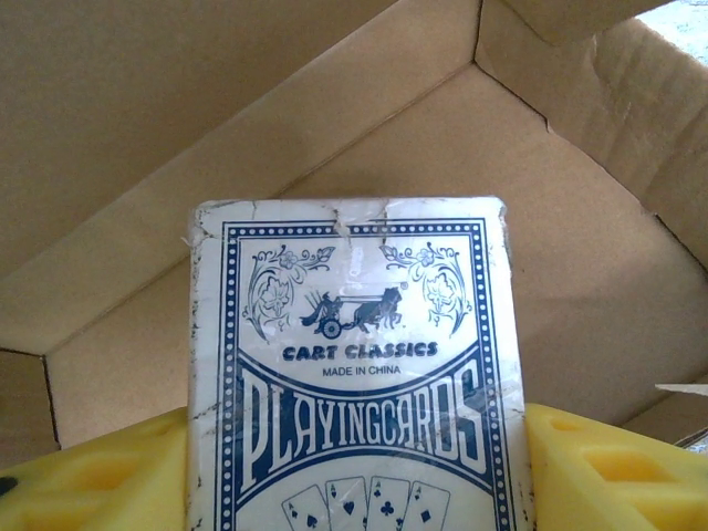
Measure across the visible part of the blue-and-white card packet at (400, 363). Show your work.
Actual span ≈ 6.0 cm
Edges: (193, 363), (519, 363)
Apparent span = 519 - 193 = 326 px
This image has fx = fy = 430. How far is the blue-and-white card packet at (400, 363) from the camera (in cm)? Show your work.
Distance from the camera = focal length · actual span / apparent span = 430 · 6.0 / 326 = 7.9 cm
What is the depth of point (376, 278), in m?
0.083
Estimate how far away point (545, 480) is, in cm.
7.8
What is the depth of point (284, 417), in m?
0.076
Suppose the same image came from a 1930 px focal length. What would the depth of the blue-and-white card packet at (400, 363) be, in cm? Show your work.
Distance from the camera = focal length · actual span / apparent span = 1930 · 6.0 / 326 = 35.5 cm
